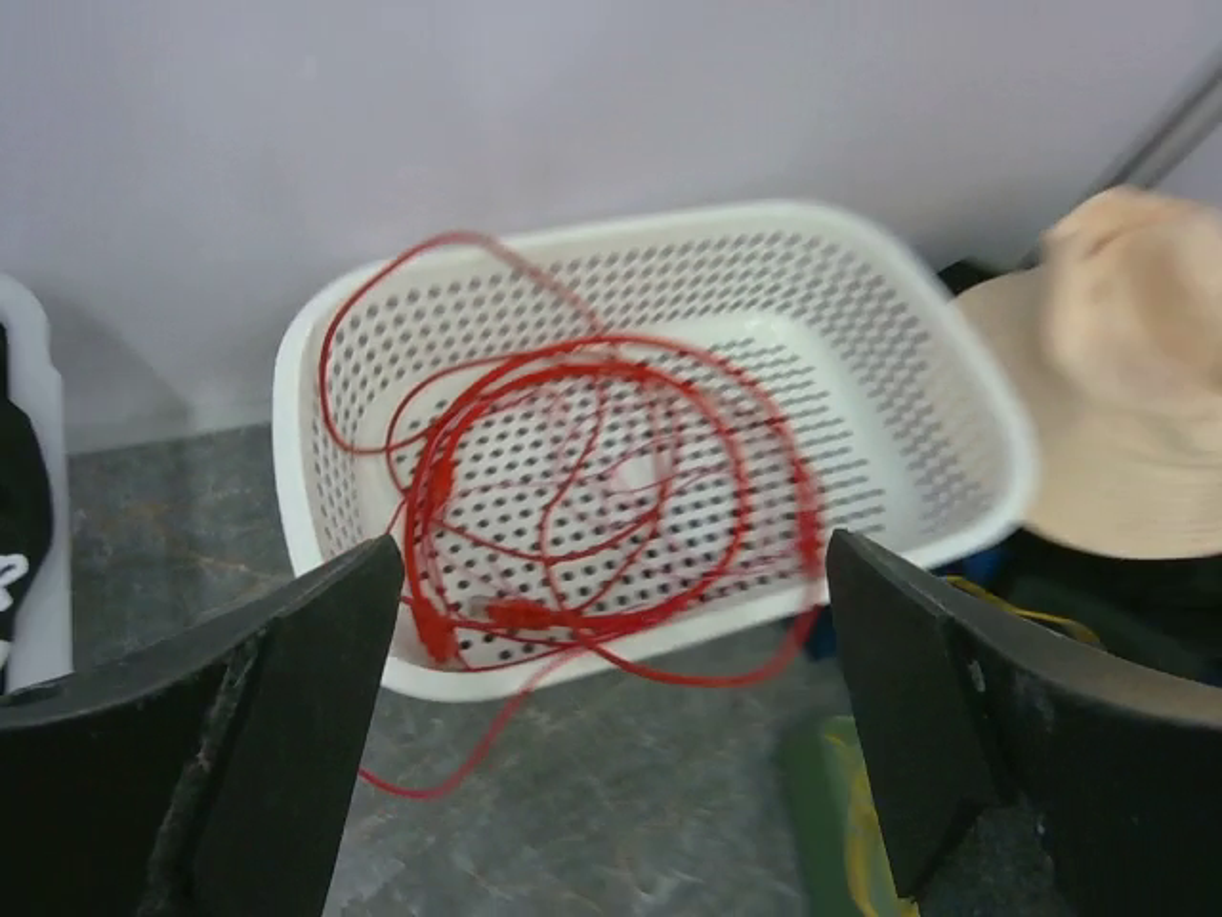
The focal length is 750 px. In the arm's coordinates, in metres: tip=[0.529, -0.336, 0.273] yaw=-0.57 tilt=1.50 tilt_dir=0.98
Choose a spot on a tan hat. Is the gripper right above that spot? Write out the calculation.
Tan hat: at (1104, 335)
Where the gripper would land: (486, 806)
Error right in the picture ≈ 0.317 m
Error up in the picture ≈ 0.234 m
Picture right, in the arm's axes = (cos(yaw), sin(yaw)) = (cos(-0.57), sin(-0.57)) = (0.842, -0.540)
Picture up, in the arm's axes = (-sin(yaw), cos(yaw)) = (0.540, 0.842)
Move = error right × picture right + error up × picture up = 0.317 × (0.842, -0.540) + 0.234 × (0.540, 0.842) = (0.393, 0.026) m
New position = tip + move = (0.529, -0.336) + (0.393, 0.026) = (0.922, -0.310) m
Length of the move = √(0.393² + 0.026²) = 0.394 m
Lined up (within 0.02 m)? 0.394 ≥ 0.02, so no
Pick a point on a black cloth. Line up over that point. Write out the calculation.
Black cloth: at (27, 524)
Where the gripper would land: (486, 806)
Error right in the picture ≈ -0.180 m
Error up in the picture ≈ 0.064 m
Picture right, in the arm's axes = (cos(yaw), sin(yaw)) = (cos(-0.57), sin(-0.57)) = (0.842, -0.540)
Picture up, in the arm's axes = (-sin(yaw), cos(yaw)) = (0.540, 0.842)
Move = error right × picture right + error up × picture up = -0.180 × (0.842, -0.540) + 0.064 × (0.540, 0.842) = (-0.117, 0.151) m
New position = tip + move = (0.529, -0.336) + (-0.117, 0.151) = (0.412, -0.185) m
Length of the move = √((-0.117)² + 0.151²) = 0.191 m
Lined up before moving (within 0.02 m)? 0.191 ≥ 0.02, so no
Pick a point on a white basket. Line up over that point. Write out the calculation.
White basket: at (909, 425)
Where the gripper would land: (486, 806)
Error right in the picture ≈ 0.221 m
Error up in the picture ≈ 0.201 m
Picture right, in the arm's axes = (cos(yaw), sin(yaw)) = (cos(-0.57), sin(-0.57)) = (0.842, -0.540)
Picture up, in the arm's axes = (-sin(yaw), cos(yaw)) = (0.540, 0.842)
Move = error right × picture right + error up × picture up = 0.221 × (0.842, -0.540) + 0.201 × (0.540, 0.842) = (0.295, 0.050) m
New position = tip + move = (0.529, -0.336) + (0.295, 0.050) = (0.824, -0.286) m
Length of the move = √(0.295² + 0.050²) = 0.299 m
Lined up before moving (within 0.02 m)? 0.299 ≥ 0.02, so no
